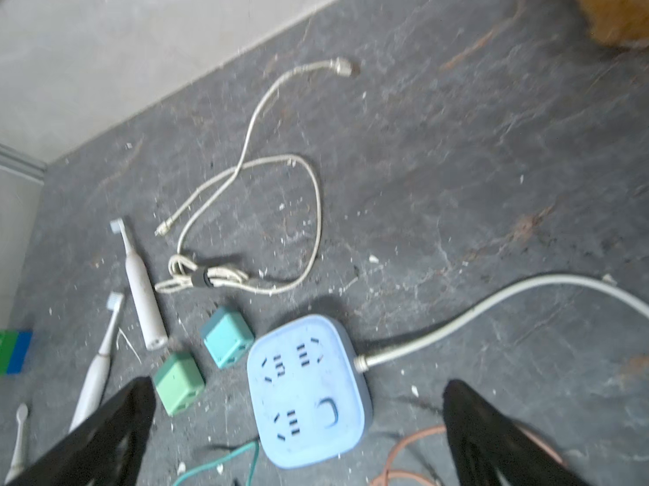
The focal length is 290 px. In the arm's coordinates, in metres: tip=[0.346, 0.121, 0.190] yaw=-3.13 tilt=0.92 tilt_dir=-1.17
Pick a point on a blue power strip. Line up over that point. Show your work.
Blue power strip: pixel (310, 395)
Where the gripper would land: (399, 365)
Error right in the picture ≈ -0.067 m
Error up in the picture ≈ -0.021 m
Picture right, in the arm's axes = (cos(yaw), sin(yaw)) = (cos(-3.13), sin(-3.13)) = (-1.000, -0.012)
Picture up, in the arm's axes = (-sin(yaw), cos(yaw)) = (0.012, -1.000)
Move = error right · picture right + error up · picture up = -0.067 · (-1.000, -0.012) + (-0.021) · (0.012, -1.000) = (0.067, 0.022) m
Target = tip + move = (0.346, 0.121) + (0.067, 0.022) = (0.413, 0.143) m
Distance to move = √(0.067² + 0.022²) = 0.071 m
Lined up already (within 0.02 m)? 0.071 ≥ 0.02, so no
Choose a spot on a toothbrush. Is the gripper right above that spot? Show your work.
Toothbrush: pixel (152, 326)
Where the gripper would land: (399, 365)
Error right in the picture ≈ -0.286 m
Error up in the picture ≈ 0.032 m
Picture right, in the arm's axes = (cos(yaw), sin(yaw)) = (cos(-3.13), sin(-3.13)) = (-1.000, -0.012)
Picture up, in the arm's axes = (-sin(yaw), cos(yaw)) = (0.012, -1.000)
Move = error right · picture right + error up · picture up = -0.286 · (-1.000, -0.012) + 0.032 · (0.012, -1.000) = (0.286, -0.029) m
Target = tip + move = (0.346, 0.121) + (0.286, -0.029) = (0.632, 0.092) m
Distance to move = √(0.286² + (-0.029)²) = 0.287 m
Lined up (within 0.02 m)? 0.287 ≥ 0.02, so no
